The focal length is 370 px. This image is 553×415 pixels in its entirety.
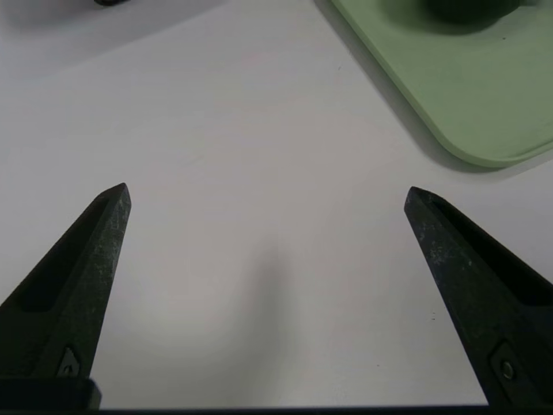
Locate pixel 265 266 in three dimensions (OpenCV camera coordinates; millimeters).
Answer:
(-7, 33, 213)

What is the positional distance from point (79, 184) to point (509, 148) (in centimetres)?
27.2

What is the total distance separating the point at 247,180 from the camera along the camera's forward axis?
9.27 inches

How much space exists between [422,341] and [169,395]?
13.3cm

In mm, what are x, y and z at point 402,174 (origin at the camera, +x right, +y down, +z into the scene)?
(75, -20, 232)

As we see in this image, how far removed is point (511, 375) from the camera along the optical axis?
81 mm

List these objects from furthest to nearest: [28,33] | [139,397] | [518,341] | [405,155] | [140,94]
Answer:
1. [28,33]
2. [140,94]
3. [405,155]
4. [139,397]
5. [518,341]

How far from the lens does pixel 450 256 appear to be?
10.3 cm

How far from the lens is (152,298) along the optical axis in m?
0.208

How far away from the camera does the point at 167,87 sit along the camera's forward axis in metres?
0.269

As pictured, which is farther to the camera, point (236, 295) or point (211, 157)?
point (211, 157)

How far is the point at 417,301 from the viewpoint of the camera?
20.3 cm

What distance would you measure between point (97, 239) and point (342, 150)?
179 millimetres

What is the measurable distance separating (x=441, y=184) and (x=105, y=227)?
0.643 ft

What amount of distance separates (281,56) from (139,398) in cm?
24.1

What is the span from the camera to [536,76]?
0.253m

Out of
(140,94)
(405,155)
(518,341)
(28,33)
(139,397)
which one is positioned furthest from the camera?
(28,33)

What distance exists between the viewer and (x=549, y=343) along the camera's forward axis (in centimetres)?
7.2

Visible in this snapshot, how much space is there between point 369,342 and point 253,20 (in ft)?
0.806

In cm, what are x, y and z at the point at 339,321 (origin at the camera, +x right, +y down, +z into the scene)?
(3.3, 6.0, 20.0)

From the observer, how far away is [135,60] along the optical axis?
28.1cm

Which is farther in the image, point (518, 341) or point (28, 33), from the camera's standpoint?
point (28, 33)

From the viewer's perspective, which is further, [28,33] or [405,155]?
[28,33]
